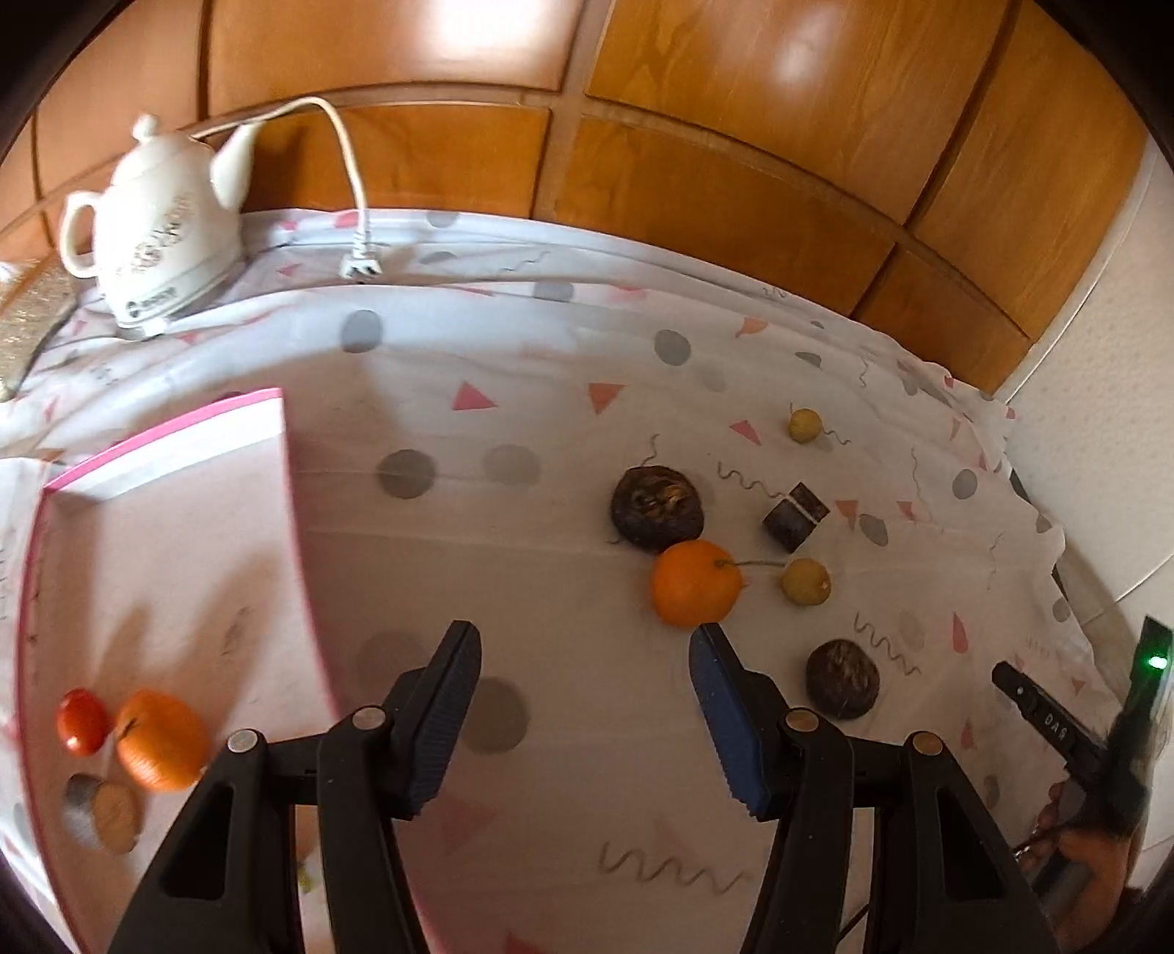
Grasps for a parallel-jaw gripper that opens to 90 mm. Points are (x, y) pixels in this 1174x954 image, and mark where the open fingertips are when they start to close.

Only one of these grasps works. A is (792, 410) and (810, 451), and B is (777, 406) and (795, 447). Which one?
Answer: A

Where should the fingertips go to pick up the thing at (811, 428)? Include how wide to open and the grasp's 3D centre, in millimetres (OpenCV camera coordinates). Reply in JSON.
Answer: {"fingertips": [[771, 418], [830, 443]], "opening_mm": 58, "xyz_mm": [167, -61, 311]}

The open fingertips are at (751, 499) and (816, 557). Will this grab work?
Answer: Yes

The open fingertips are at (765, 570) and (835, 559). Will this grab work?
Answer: No

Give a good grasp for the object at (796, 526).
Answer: [[740, 522], [827, 528]]

